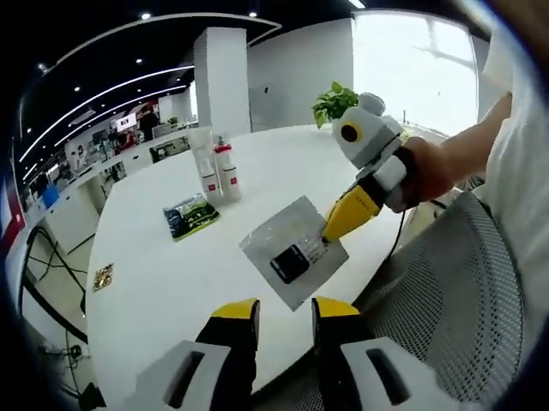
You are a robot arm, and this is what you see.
Find the distance between the silvery foil pouch at [288, 240] and the camera. In centimetres, please. Leave out the unit.
13
What's the camera's distance to point [192, 259]? In centimetres, please. Leave out the unit.
27
What's nearer the camera in this picture, the potted green plant at [334, 103] or the round white tabletop at [171, 274]?
round white tabletop
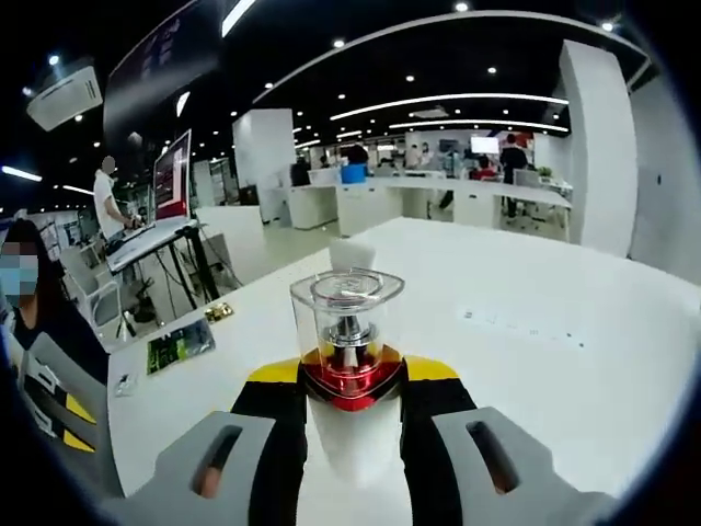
Find the distance between point [485, 308] and the camera. In centimetres, please. Leave out the unit.
37
What's the camera's distance to point [331, 129]? In centimetres, please. Leave out the unit.
520
What's nearer the camera in this picture, point [343, 144] or point [351, 233]?
point [351, 233]
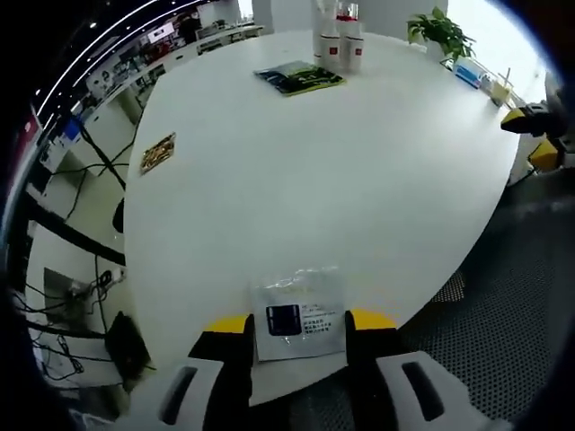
Find the distance between the dark label at [297, 316] and the camera. In centimetres, please. Leave out the unit.
10
What's the camera's distance to the green packet at [300, 78]? In centimetres, please. Leave out the unit.
25
What's nearer the camera in this picture, point [385, 189] or the small golden packet at [158, 153]?
point [385, 189]
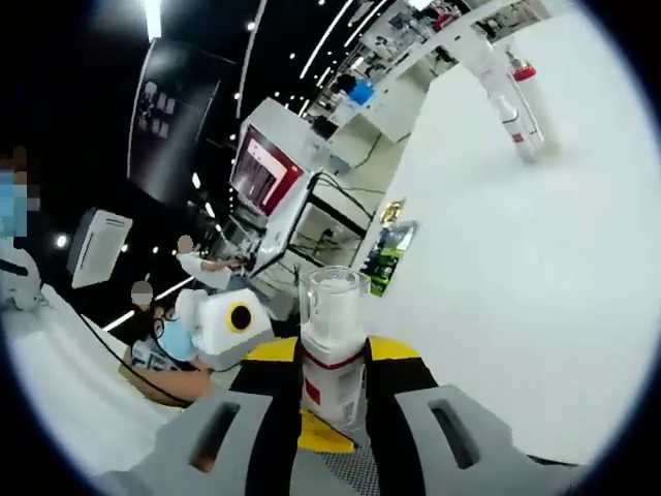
Find the distance between the bottle at [333, 351] and the camera. In centimetres, please. Leave out the unit.
9
What's the camera's distance to point [494, 186]? In centimetres, please. Leave out the unit.
26
What's nearer the camera in this picture, point [385, 119] or point [427, 158]?
point [427, 158]
